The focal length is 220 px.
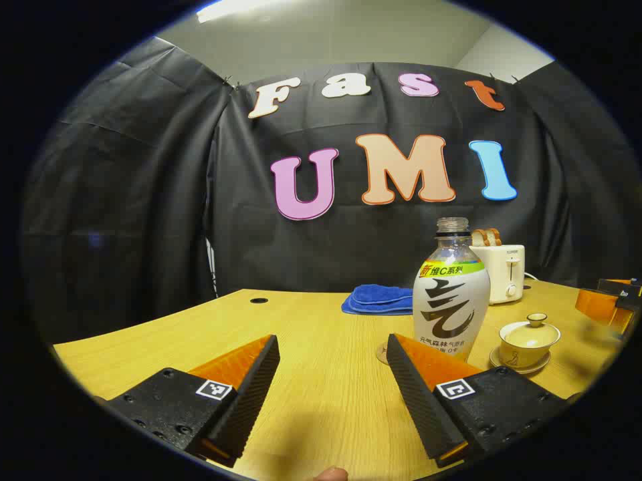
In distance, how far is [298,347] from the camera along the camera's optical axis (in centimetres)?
30.4

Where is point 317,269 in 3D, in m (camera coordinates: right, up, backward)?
(-0.014, -0.120, -0.768)

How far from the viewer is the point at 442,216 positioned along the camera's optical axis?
2.184ft

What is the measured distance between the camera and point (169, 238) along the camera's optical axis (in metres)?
0.668

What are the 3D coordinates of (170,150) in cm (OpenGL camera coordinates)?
(-64.1, 43.0, -66.4)

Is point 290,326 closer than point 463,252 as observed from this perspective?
No

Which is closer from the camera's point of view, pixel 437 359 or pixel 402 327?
pixel 437 359

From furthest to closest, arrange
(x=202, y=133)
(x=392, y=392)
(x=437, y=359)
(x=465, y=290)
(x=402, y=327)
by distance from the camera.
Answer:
1. (x=202, y=133)
2. (x=402, y=327)
3. (x=392, y=392)
4. (x=465, y=290)
5. (x=437, y=359)

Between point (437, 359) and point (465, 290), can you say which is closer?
point (437, 359)

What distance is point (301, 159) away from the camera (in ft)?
2.701

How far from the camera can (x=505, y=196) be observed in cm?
58.0

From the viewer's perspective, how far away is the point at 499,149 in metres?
0.588

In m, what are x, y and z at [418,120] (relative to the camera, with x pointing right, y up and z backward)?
(0.406, 0.585, -0.707)

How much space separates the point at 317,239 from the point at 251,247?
262 millimetres

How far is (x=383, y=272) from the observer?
714 millimetres

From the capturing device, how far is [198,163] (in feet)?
2.474

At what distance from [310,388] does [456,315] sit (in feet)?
0.601

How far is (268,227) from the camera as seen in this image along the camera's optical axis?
2.676 feet

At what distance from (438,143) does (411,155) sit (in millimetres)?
143

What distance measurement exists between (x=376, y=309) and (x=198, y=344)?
1.254 ft

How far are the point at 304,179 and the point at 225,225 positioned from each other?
374mm

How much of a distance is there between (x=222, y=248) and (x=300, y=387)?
2.312ft

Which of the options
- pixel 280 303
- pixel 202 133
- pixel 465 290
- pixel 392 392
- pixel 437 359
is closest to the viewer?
pixel 437 359
